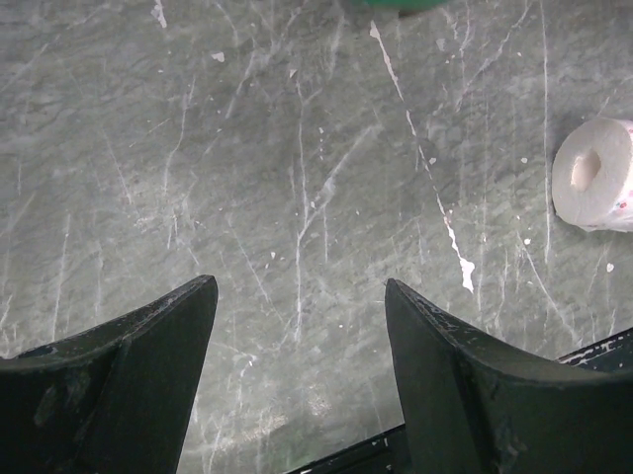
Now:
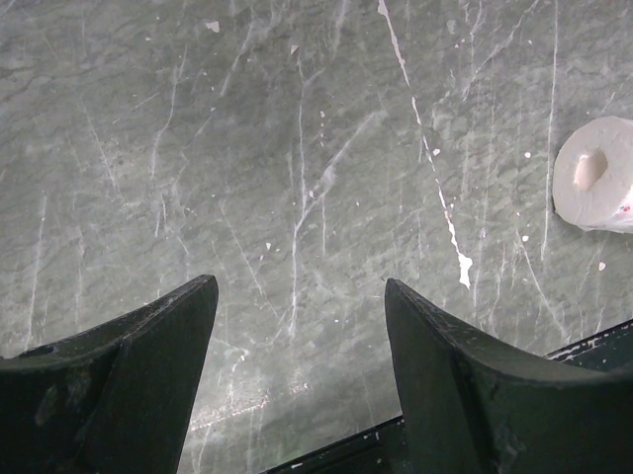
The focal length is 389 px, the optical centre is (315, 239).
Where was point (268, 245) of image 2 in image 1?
[273, 254]
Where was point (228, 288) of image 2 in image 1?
[236, 296]
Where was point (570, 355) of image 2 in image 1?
[583, 359]
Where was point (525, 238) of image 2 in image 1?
[527, 241]
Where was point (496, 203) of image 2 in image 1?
[495, 208]
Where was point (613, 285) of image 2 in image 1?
[624, 287]
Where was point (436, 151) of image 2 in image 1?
[432, 160]
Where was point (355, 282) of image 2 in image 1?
[358, 288]
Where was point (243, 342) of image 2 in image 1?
[251, 347]
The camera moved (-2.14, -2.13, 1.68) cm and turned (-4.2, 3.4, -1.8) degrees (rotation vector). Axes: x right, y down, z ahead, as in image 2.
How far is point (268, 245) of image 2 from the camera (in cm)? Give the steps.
Match in image 1: (273, 254)
Lens distortion: small
Corrected for the turn = (273, 254) rotated by (4.2, -3.4, 1.8) degrees = (249, 224)
Disparity in y = 224 − 245 = -21 px
Pixels from centre = 224 − 239 = -15 px
Depth = (focal length × move down − pixels from centre × move ahead) / disparity = (389 × (-2.13) − (-15) × 1.68) / (-21) = (-828.57 − (-25.2)) / (-21) = -803.37 / (-21) = 38.3 cm
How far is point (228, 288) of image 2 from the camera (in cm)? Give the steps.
Match in image 1: (236, 296)
Lens distortion: small
Corrected for the turn = (236, 296) rotated by (4.2, -3.4, 1.8) degrees = (211, 265)
Disparity in y = 265 − 288 = -23 px
Pixels from centre = 265 − 239 = 26 px
Depth = (focal length × move down − pixels from centre × move ahead) / disparity = (389 × (-2.13) − 26 × 1.68) / (-23) = (-828.57 − 43.68) / (-23) = -872.25 / (-23) = 37.9 cm
